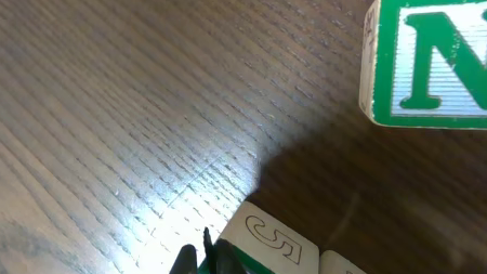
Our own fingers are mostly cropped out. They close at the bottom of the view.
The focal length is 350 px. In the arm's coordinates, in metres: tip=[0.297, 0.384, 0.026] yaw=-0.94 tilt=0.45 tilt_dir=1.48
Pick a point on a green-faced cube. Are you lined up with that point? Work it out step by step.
Green-faced cube: at (453, 57)
Going straight down, the gripper lands at: (228, 229)
Offset right in the image ≈ 0.054 m
Offset up in the image ≈ 0.056 m
Image right, in the arm's axes = (cos(yaw), sin(yaw)) = (cos(-0.94), sin(-0.94)) = (0.590, -0.808)
Image up, in the arm's axes = (-sin(yaw), cos(yaw)) = (0.808, 0.590)
Move = offset right × image right + offset up × image up = 0.054 × (0.590, -0.808) + 0.056 × (0.808, 0.590) = (0.077, -0.011) m
New position = tip + move = (0.297, 0.384) + (0.077, -0.011) = (0.374, 0.373) m
Distance to move = √(0.077² + (-0.011)²) = 0.078 m
Lined up (within 0.02 m)? 0.078 ≥ 0.02, so no
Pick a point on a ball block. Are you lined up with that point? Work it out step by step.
Ball block: at (278, 255)
Going straight down, the gripper lands at: (228, 229)
Offset right in the image ≈ 0.020 m
Offset up in the image ≈ 0.002 m
Image right, in the arm's axes = (cos(yaw), sin(yaw)) = (cos(-0.94), sin(-0.94)) = (0.590, -0.808)
Image up, in the arm's axes = (-sin(yaw), cos(yaw)) = (0.808, 0.590)
Move = offset right × image right + offset up × image up = 0.020 × (0.590, -0.808) + 0.002 × (0.808, 0.590) = (0.013, -0.015) m
New position = tip + move = (0.297, 0.384) + (0.013, -0.015) = (0.310, 0.369) m
Distance to move = √(0.013² + (-0.015)²) = 0.01985 m
Lined up (within 0.02 m)? 0.01985 < 0.02, so yes
